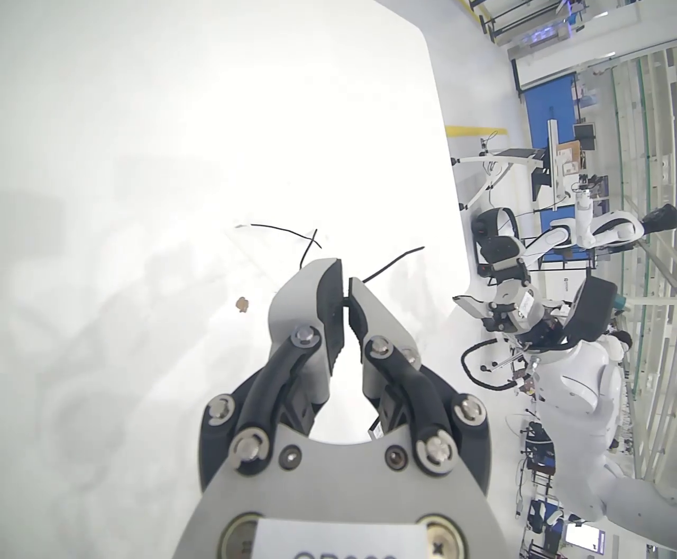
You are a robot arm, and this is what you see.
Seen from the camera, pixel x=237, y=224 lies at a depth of 9 in.
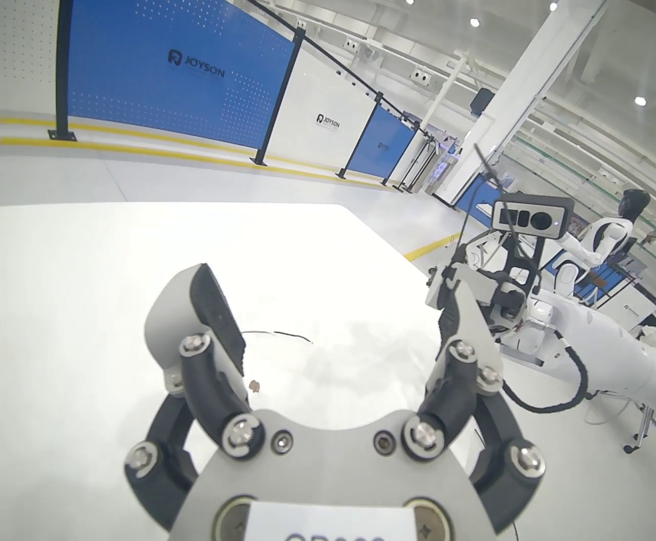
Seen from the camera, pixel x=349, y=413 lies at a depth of 11 in.
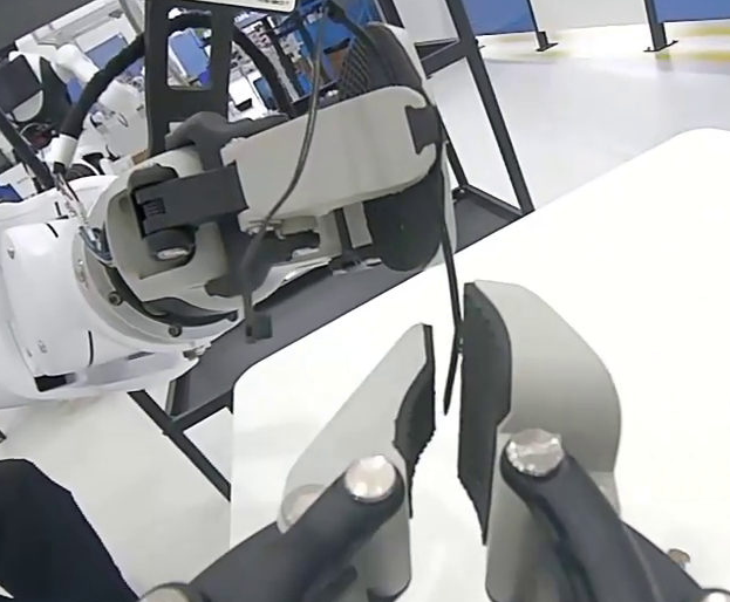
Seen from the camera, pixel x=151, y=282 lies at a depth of 8 in.
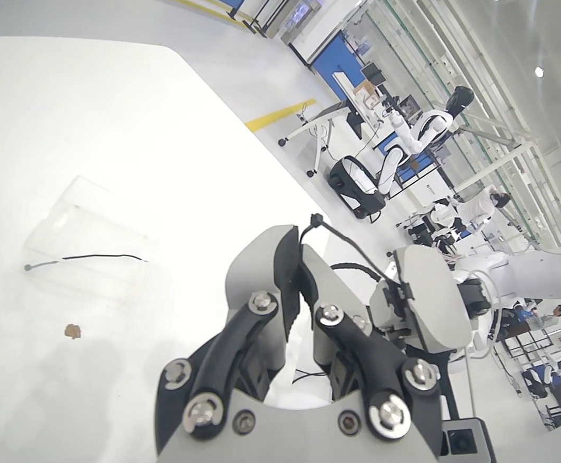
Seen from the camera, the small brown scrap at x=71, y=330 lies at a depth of 8 in.
